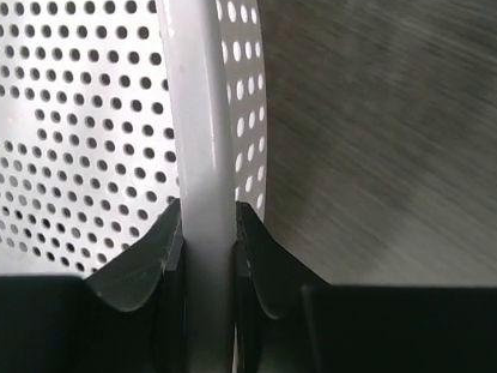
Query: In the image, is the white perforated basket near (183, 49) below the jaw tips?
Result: No.
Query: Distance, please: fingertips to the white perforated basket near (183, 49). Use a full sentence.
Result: From the end effector fingertips to the white perforated basket near (183, 49) it is 66 mm.
